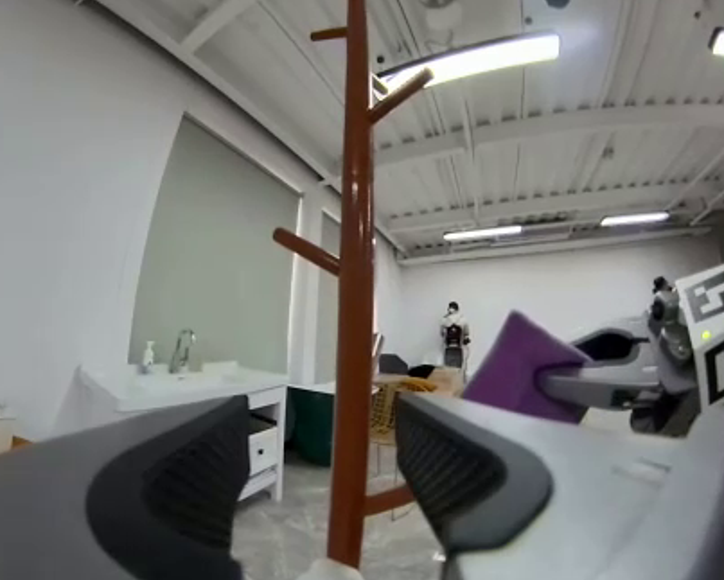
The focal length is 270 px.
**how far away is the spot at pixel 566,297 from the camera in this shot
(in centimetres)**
402.4 centimetres

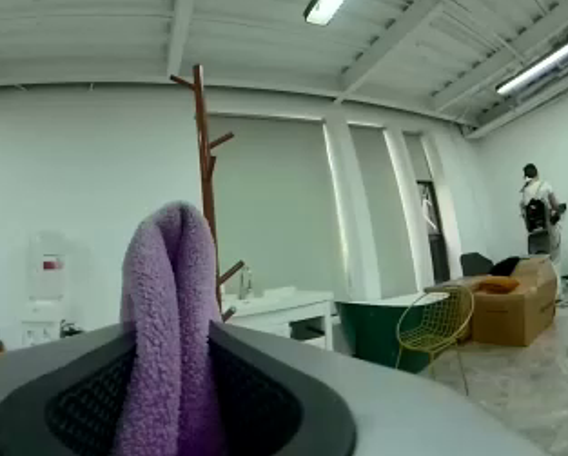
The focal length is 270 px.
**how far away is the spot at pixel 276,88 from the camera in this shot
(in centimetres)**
245.5 centimetres

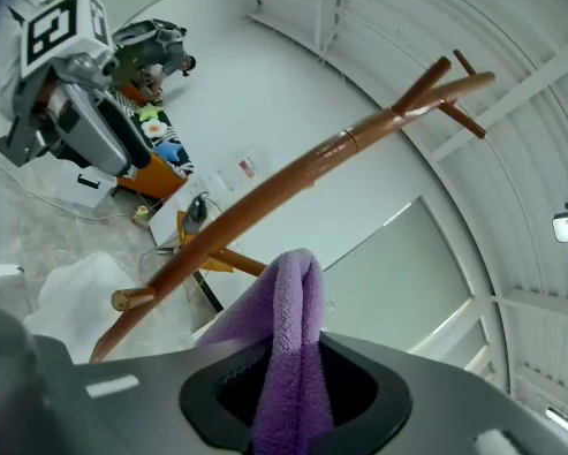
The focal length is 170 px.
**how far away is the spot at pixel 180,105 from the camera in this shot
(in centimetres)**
195.6 centimetres

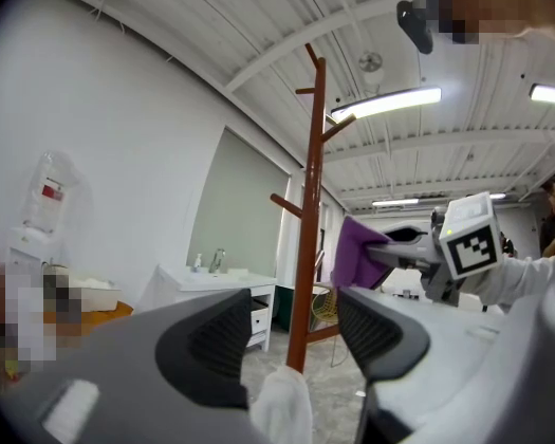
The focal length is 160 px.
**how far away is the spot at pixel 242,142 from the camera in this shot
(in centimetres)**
194.6 centimetres

